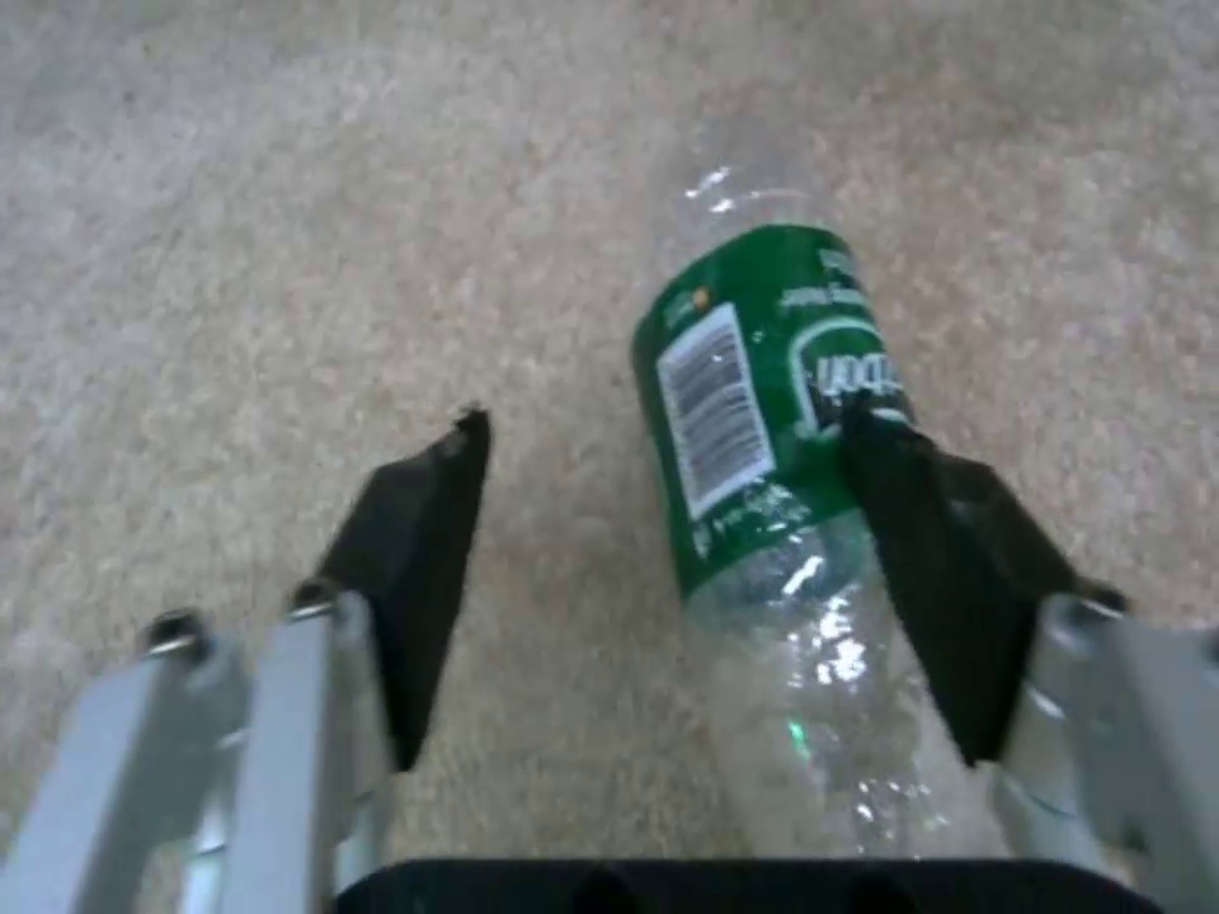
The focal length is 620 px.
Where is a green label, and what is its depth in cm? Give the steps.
Position in the image: (756, 344)
Opposite edges: (652, 438), (884, 351)
Apparent size = √((884 - 652)² + (438 - 351)²) = 248 px
Real size ≈ 4.5 cm
Distance from the camera = focal length × real size / apparent size = 620 × 4.5 / 248 = 11.2 cm
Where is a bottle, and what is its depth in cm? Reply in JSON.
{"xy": [718, 417], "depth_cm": 11.3}
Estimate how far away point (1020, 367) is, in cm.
18.1
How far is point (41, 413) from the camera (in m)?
0.180
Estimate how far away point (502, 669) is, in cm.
15.6
